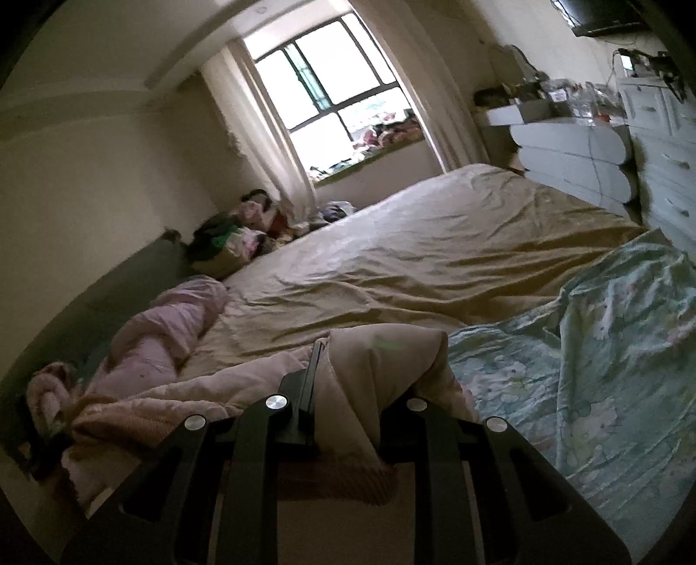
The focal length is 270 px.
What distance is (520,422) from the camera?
0.238 meters

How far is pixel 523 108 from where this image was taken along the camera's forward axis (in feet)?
3.911

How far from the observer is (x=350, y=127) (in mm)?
2791

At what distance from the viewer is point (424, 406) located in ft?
0.254

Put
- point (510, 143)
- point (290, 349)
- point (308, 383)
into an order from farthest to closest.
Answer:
point (510, 143), point (290, 349), point (308, 383)

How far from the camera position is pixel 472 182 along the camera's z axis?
3.307 feet

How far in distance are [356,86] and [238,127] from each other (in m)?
1.495

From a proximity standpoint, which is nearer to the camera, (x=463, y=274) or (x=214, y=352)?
(x=463, y=274)

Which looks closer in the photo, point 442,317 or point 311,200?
point 442,317

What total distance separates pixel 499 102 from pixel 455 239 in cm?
206.5

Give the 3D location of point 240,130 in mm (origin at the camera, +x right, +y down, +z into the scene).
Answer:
(-1025, -1507, 2119)

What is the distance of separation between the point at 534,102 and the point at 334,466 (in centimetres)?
214.3

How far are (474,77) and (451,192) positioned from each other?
6.429ft

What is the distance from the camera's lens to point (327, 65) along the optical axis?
240.0 centimetres

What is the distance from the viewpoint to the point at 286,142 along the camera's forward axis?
2.183 metres

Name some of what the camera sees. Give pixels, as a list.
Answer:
- pink garment [174,399]
- blue-green floral cover [587,347]

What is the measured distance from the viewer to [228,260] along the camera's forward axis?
1824 mm

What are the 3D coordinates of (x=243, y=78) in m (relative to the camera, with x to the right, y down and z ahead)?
(-0.999, -2.029, 1.871)
